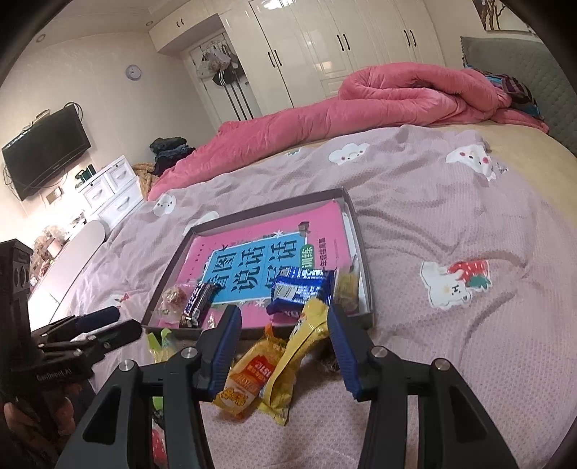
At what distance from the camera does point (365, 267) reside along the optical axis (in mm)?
212

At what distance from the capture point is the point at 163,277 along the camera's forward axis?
326mm

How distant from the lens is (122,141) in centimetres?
152.0

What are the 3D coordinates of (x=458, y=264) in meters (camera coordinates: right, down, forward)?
(0.200, 0.014, 0.200)

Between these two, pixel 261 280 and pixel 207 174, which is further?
pixel 207 174

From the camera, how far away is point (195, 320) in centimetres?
25.4

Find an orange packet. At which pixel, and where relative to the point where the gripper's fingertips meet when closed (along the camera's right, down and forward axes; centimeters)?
[249,379], offset (-3.3, 7.2, 3.7)

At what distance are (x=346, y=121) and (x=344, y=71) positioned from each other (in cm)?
201.9

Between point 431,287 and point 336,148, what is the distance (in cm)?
40.4

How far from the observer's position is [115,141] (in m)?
1.443

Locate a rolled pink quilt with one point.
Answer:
(397, 97)

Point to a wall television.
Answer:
(43,152)

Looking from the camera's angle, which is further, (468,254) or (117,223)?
(117,223)

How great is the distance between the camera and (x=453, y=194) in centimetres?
25.2

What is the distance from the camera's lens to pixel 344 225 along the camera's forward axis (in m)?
0.303

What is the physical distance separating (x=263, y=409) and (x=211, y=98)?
12.297 ft

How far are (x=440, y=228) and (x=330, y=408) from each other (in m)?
0.248

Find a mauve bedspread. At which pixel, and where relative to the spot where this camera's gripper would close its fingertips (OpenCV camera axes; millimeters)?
(451,224), offset (218, -74, 103)

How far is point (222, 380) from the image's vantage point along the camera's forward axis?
0.244 ft

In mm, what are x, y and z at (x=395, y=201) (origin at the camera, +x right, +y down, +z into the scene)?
(155, -72, 282)

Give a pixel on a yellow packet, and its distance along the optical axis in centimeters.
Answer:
[299,354], 15.7 centimeters

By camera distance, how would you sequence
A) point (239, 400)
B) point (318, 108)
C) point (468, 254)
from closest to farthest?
point (239, 400) → point (468, 254) → point (318, 108)
